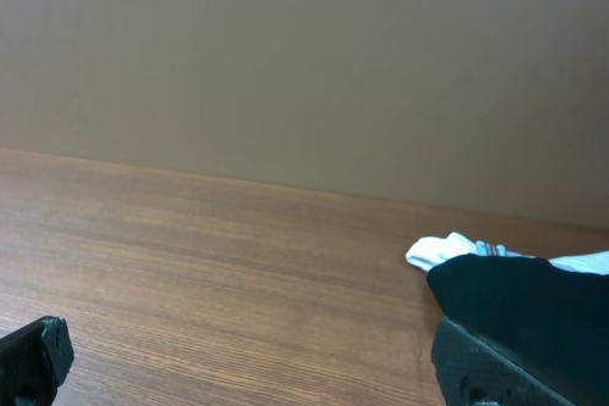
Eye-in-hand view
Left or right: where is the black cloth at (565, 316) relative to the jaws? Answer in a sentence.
The black cloth is positioned to the gripper's right.

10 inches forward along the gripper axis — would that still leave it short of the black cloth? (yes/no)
No.

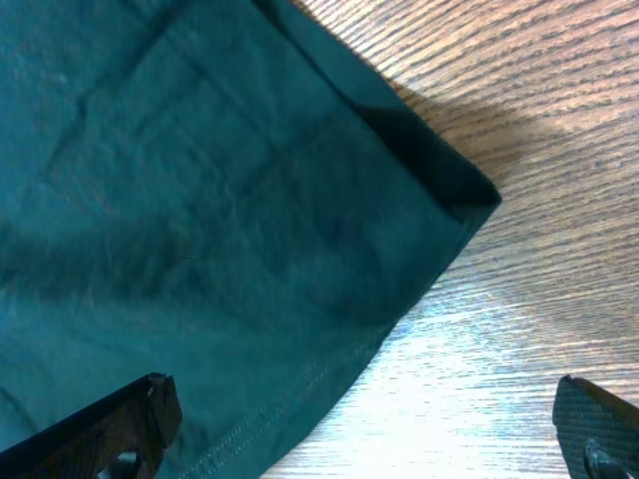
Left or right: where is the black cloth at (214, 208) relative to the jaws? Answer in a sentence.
The black cloth is positioned to the gripper's left.

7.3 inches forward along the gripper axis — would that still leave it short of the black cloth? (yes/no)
No.

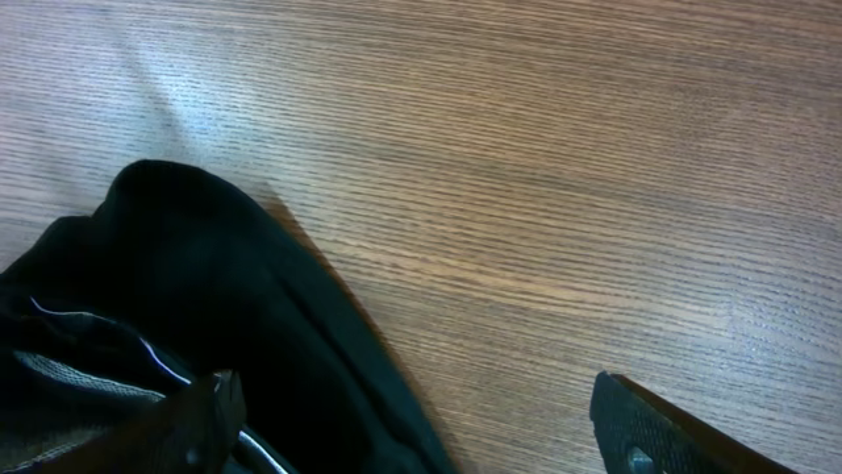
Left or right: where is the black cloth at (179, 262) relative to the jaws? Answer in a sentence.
The black cloth at (179, 262) is positioned to the gripper's left.

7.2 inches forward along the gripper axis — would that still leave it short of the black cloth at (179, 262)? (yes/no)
No.

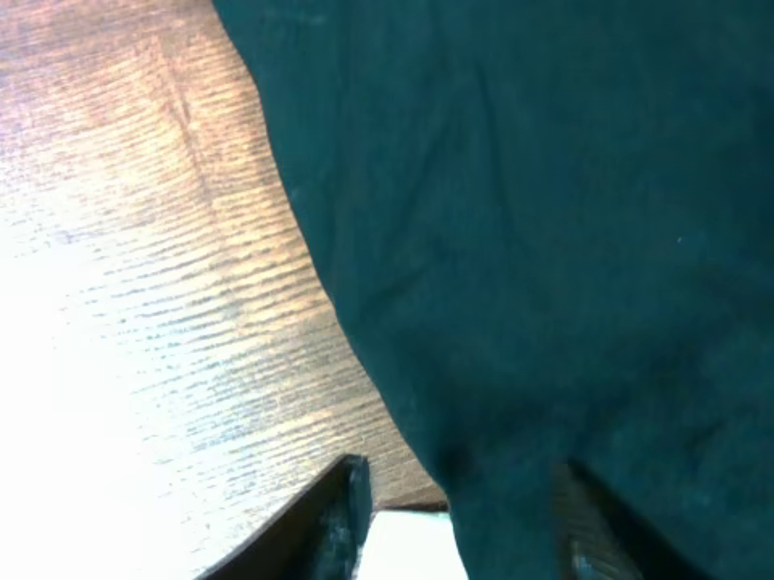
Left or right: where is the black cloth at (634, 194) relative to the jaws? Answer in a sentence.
The black cloth is positioned to the gripper's right.

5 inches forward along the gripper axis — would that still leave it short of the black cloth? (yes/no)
No.

